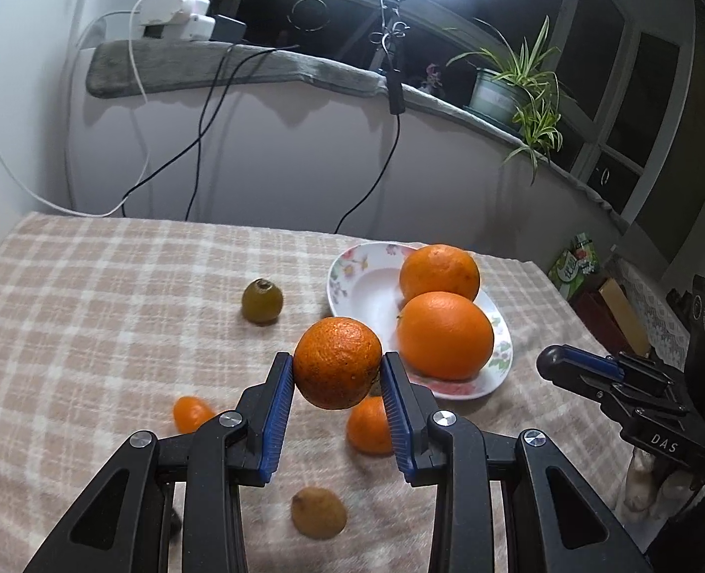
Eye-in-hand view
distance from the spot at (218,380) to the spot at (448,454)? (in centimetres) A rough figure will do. 16 cm
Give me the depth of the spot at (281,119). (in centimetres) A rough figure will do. 38 cm
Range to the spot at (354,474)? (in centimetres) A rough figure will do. 16 cm
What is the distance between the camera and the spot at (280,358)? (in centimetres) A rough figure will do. 11 cm
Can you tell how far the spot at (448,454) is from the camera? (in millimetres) 67 mm
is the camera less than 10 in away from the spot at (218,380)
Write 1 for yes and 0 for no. 1
